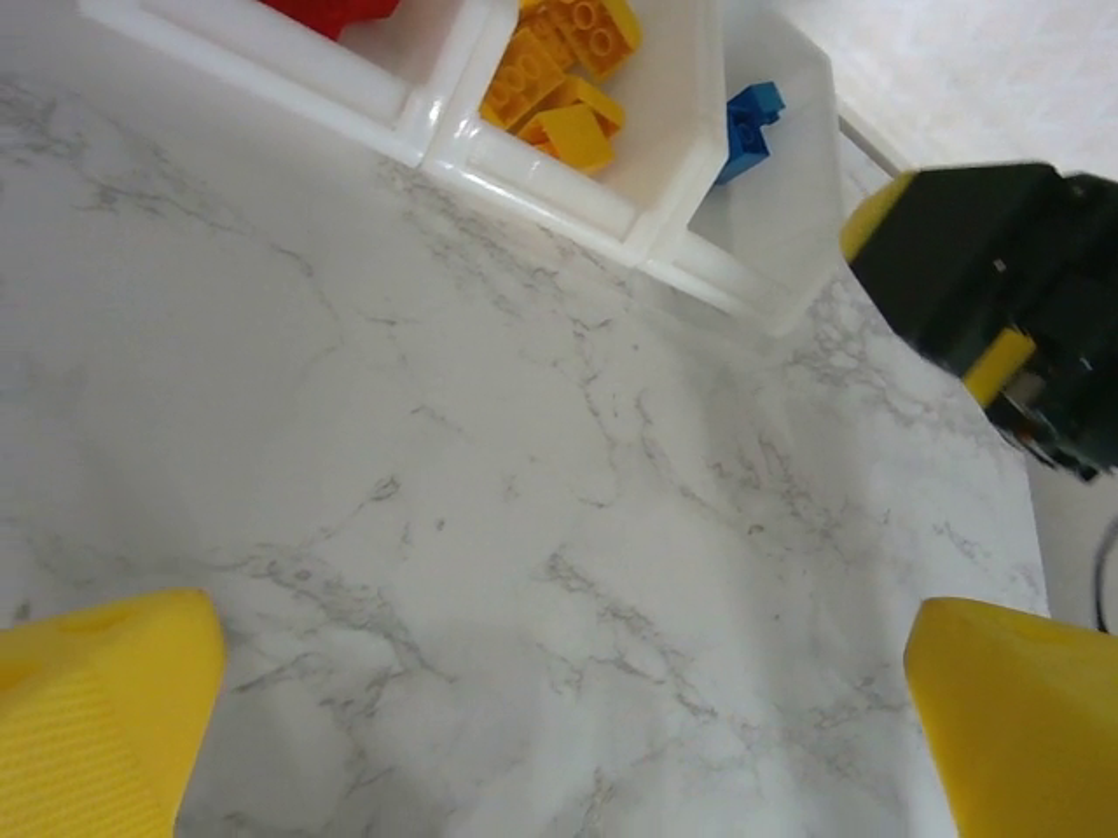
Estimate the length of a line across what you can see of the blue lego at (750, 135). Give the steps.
Actual size ≈ 5.5 cm
Edge pixels: (746, 170), (758, 84)
Size in the image = √((758 − 746)² + (170 − 84)²) = 87 px
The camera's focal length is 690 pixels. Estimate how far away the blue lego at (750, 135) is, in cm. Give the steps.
Depth = focal length × actual size / size in the image = 690 × 5.5 / 87 = 43.6 cm
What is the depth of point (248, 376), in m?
0.247
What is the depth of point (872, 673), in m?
0.430
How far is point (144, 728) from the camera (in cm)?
8.0
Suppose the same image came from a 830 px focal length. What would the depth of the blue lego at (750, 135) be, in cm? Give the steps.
Depth = focal length × actual size / size in the image = 830 × 5.5 / 87 = 52.5 cm
